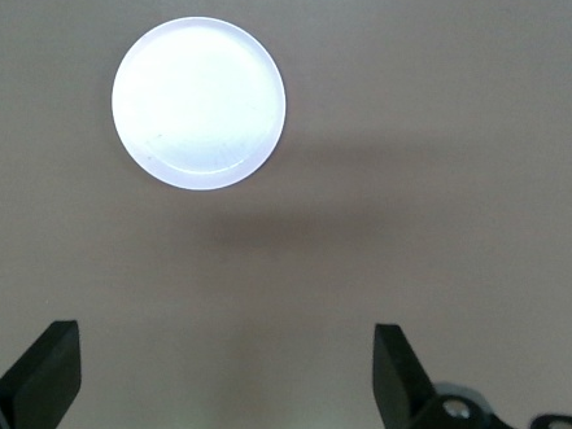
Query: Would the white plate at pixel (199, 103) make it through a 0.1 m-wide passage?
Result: nope
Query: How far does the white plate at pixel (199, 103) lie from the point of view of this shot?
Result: The white plate at pixel (199, 103) sits about 549 mm away.
